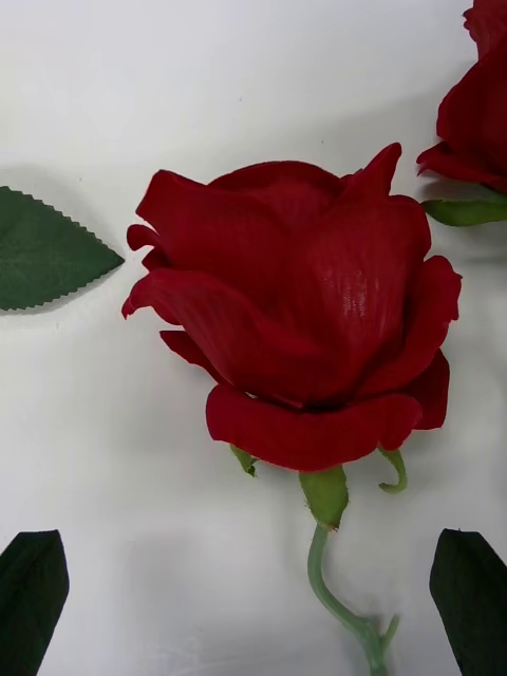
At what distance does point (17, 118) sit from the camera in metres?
0.162

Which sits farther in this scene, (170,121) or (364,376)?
(170,121)

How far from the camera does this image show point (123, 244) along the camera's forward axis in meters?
0.155

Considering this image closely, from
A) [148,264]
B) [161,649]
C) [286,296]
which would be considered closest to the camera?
[286,296]

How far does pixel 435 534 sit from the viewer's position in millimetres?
138

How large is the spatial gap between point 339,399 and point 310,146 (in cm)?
10.4

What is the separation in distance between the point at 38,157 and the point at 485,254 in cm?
17.2

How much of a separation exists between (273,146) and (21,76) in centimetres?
10.6

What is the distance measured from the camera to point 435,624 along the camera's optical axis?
135mm

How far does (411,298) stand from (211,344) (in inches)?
1.96

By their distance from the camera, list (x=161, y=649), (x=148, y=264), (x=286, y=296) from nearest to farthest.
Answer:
(x=286, y=296) < (x=148, y=264) < (x=161, y=649)

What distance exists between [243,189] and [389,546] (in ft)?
0.404

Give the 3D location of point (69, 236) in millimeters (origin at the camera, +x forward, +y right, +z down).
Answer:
(147, -65, -36)

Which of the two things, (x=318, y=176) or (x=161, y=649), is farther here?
(x=161, y=649)

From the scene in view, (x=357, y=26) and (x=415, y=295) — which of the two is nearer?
(x=415, y=295)

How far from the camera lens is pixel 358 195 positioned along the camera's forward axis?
0.087 meters

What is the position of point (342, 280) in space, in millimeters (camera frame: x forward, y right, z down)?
(86, 19, -12)

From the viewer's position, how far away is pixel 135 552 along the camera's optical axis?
5.62 inches

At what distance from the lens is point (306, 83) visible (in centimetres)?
15.7

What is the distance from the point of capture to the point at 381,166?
0.301 feet

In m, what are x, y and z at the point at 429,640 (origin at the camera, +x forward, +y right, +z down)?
(0.135, 0.058, 0.100)

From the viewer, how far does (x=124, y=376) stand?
149 mm

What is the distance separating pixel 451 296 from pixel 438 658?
122 mm
